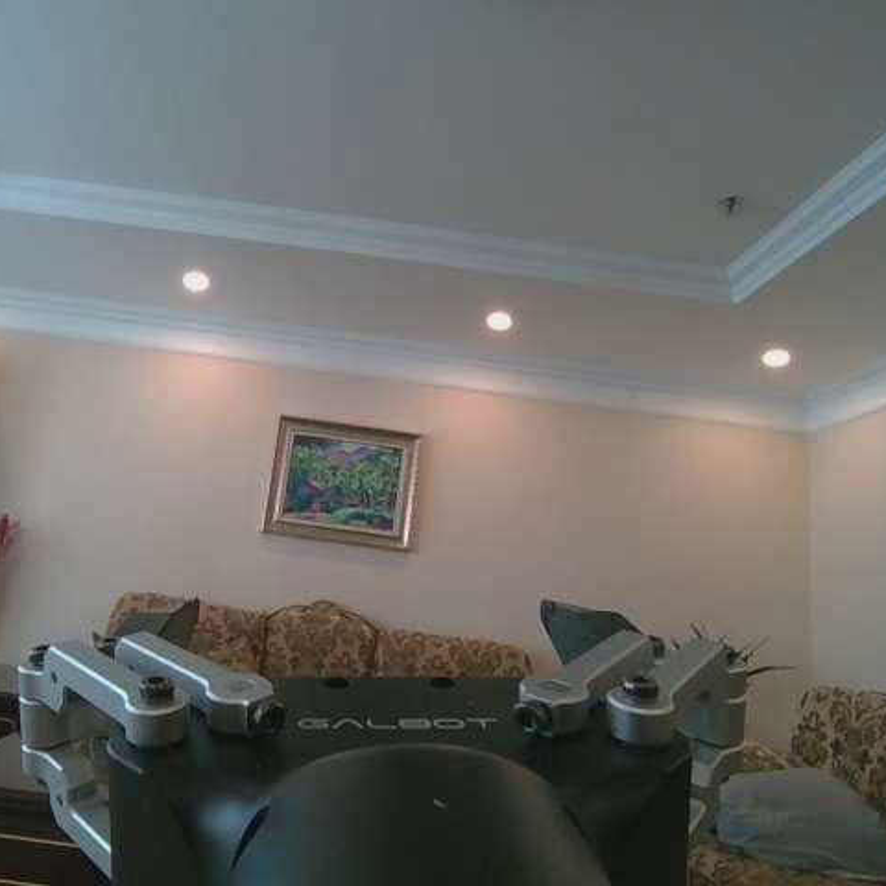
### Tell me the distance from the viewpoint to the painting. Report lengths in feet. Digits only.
13

